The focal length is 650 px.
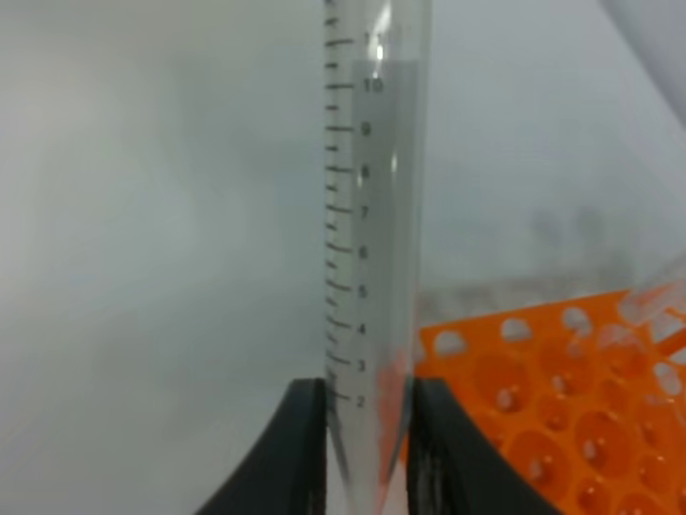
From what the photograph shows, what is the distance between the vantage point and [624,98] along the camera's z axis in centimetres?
51.2

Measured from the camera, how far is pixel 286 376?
11.82 inches

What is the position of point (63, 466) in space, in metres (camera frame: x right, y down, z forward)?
(-0.107, 0.079, 0.251)

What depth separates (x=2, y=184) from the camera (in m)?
0.294

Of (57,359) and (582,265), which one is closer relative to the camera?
(57,359)

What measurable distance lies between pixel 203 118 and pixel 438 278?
15.4 centimetres

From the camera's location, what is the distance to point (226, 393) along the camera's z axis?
287mm

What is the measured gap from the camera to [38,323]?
0.272 m

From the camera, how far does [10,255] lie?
0.920 ft

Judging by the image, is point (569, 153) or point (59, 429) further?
point (569, 153)

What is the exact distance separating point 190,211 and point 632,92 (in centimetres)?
37.7

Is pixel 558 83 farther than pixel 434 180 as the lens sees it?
Yes

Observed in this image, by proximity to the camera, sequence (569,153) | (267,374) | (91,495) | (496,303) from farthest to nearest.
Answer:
1. (569,153)
2. (496,303)
3. (267,374)
4. (91,495)

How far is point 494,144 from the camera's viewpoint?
430 mm

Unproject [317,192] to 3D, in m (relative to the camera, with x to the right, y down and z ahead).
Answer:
(-0.015, -0.036, 0.356)

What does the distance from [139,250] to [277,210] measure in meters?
0.074

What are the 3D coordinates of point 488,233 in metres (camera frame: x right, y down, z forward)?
(0.085, -0.015, 0.389)

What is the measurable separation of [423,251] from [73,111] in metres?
0.195

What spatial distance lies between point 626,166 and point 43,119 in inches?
14.89

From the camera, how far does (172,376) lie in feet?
0.924

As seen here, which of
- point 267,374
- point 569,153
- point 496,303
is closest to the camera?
point 267,374

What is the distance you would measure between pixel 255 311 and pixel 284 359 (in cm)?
2.7

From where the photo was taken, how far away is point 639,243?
1.430 feet
